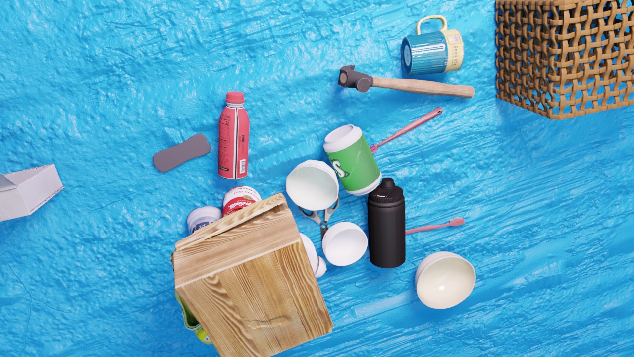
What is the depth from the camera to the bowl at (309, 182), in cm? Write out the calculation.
Opposite edges: (285, 185), (338, 185)
Actual span across the line of sight ≈ 11.6 cm
Span in the image = 338 − 285 = 53 px
Focal length ≈ 450 px
Depth = focal length × actual span ÷ span in the image = 450 × 11.6 ÷ 53 = 98.5 cm
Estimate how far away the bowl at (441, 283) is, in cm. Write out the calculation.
Opposite edges: (414, 280), (475, 280)
Actual span across the line of sight ≈ 15.2 cm
Span in the image = 475 − 414 = 61 px
Depth = focal length × actual span ÷ span in the image = 450 × 15.2 ÷ 61 = 112.1 cm
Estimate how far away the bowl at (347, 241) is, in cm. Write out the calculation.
Opposite edges: (322, 243), (367, 243)
Actual span across the line of sight ≈ 10.7 cm
Span in the image = 367 − 322 = 45 px
Depth = focal length × actual span ÷ span in the image = 450 × 10.7 ÷ 45 = 107.0 cm
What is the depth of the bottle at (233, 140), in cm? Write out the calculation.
Opposite edges: (235, 91), (232, 179)
Actual span across the line of sight ≈ 18.2 cm
Span in the image = √((235 − 232)² + (179 − 91)²) = 88 px
Depth = focal length × actual span ÷ span in the image = 450 × 18.2 ÷ 88 = 93.1 cm
